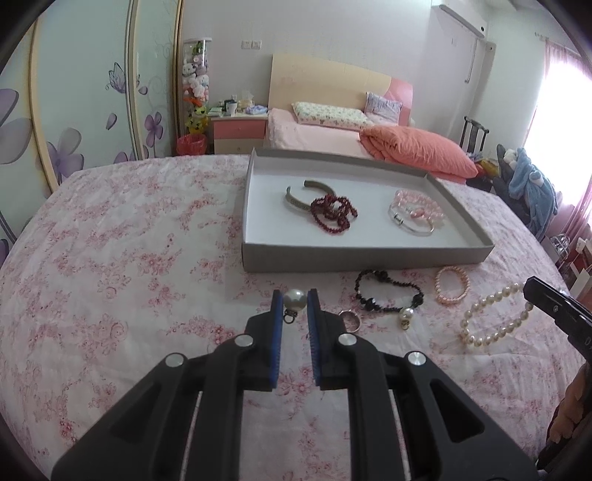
Q: distance between the single pearl earring seen at column 293, row 299 and the floral bedspread seen at column 110, row 266? (in mm) -> My estimate is 190 mm.
The single pearl earring seen at column 293, row 299 is it farther from camera than the spot at pixel column 475, row 206? Answer yes or no. -> no
depth of the spot at pixel column 321, row 205
(in mm) -> That's 260 mm.
What is the distance between the spot at pixel column 315, row 177 and the grey tray seen at column 363, row 255, measured point to point? (in mm) -> Estimated: 179 mm.
